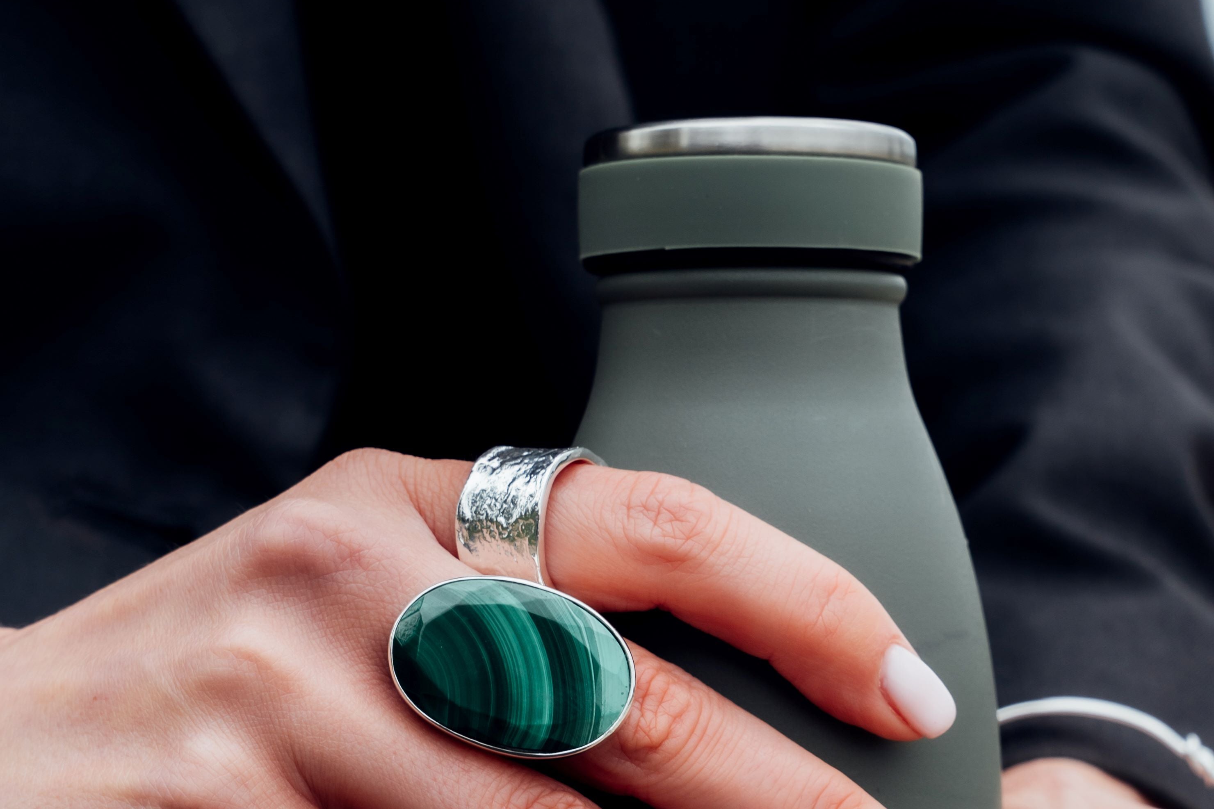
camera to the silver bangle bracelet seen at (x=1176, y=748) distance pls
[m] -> 0.454m
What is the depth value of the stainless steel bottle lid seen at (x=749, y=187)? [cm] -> 33.2cm
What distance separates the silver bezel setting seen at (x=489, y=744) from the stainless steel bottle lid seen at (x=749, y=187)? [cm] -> 8.0cm
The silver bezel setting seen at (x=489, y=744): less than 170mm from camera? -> No
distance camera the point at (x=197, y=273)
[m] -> 0.465m
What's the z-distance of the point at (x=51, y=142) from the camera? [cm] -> 45.2cm
